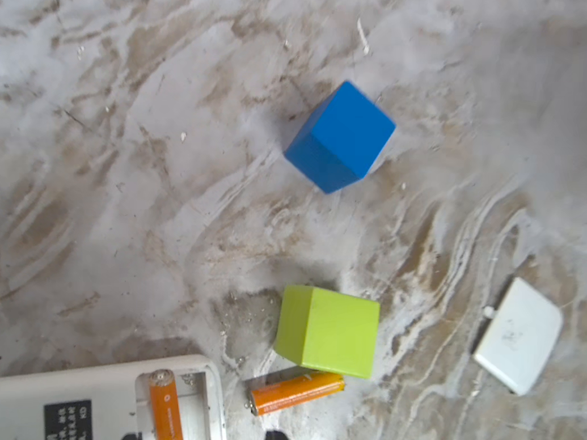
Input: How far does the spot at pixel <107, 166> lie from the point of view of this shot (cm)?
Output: Approx. 15.9 centimetres
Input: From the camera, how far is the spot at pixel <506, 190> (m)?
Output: Approx. 0.243 metres
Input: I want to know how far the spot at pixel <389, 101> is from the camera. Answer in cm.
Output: Approx. 22.2 centimetres
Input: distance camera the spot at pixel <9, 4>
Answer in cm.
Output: Approx. 15.2 centimetres
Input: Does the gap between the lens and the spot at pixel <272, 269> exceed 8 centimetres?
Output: Yes
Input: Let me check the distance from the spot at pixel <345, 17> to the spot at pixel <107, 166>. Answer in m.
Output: Approx. 0.145 metres
